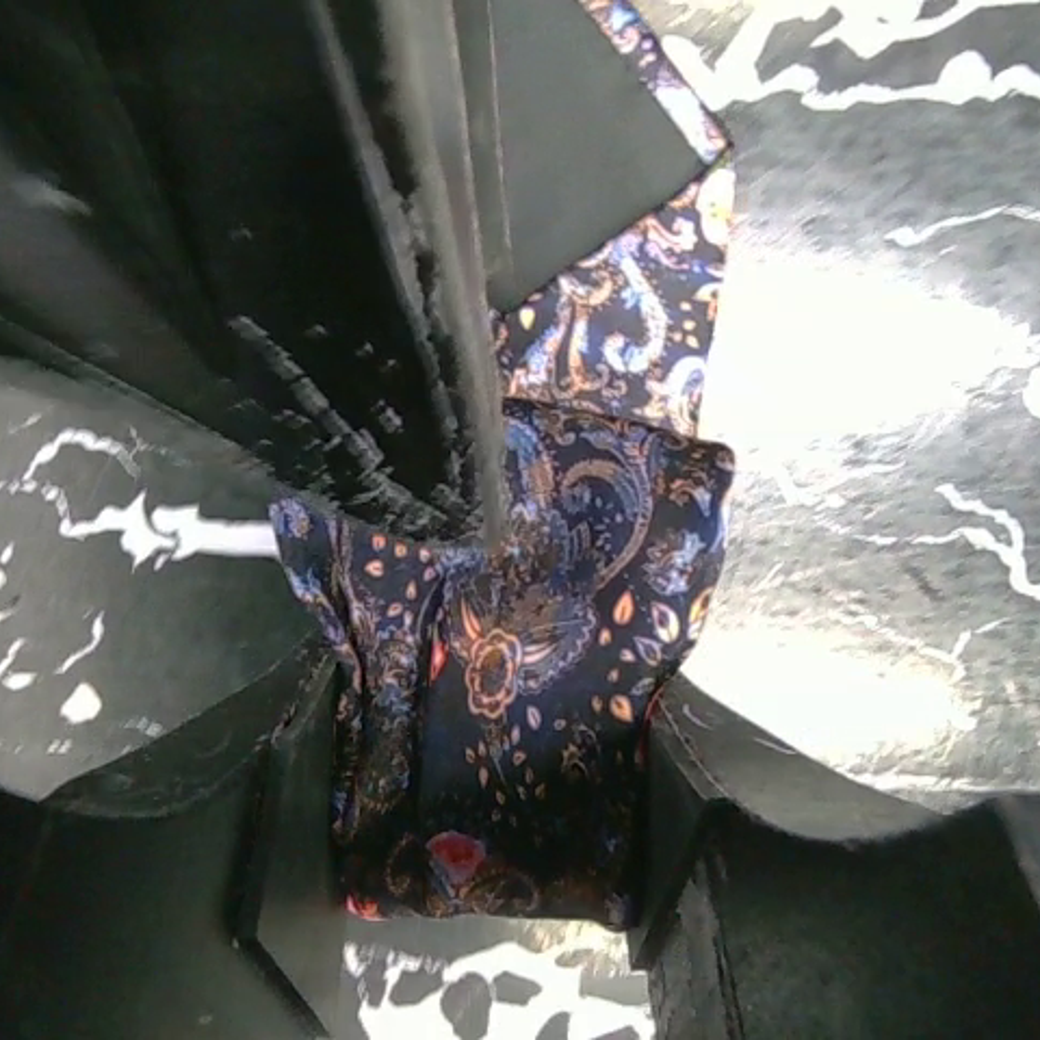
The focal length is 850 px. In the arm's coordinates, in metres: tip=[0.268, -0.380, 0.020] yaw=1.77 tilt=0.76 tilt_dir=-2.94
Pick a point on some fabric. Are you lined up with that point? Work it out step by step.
Fabric: pixel (508, 670)
Spot straight below the gripper: (492, 637)
Error right in the picture ≈ 0.002 m
Error up in the picture ≈ 0.007 m (measured parallel to the ground, though from here the point appears below the landing spot)
Picture right, in the arm's axes = (cos(yaw), sin(yaw)) = (cos(1.77), sin(1.77)) = (-0.198, 0.980)
Picture up, in the arm's axes = (-sin(yaw), cos(yaw)) = (-0.980, -0.198)
Move = error right × picture right + error up × picture up = 0.002 × (-0.198, 0.980) + 0.007 × (-0.980, -0.198) = (-0.007, 0.001) m
New position = tip + move = (0.268, -0.380) + (-0.007, 0.001) = (0.261, -0.379) m
Distance to move = √((-0.007)² + 0.001²) = 0.007 m
Lined up (within 0.02 m)? 0.007 < 0.02, so yes
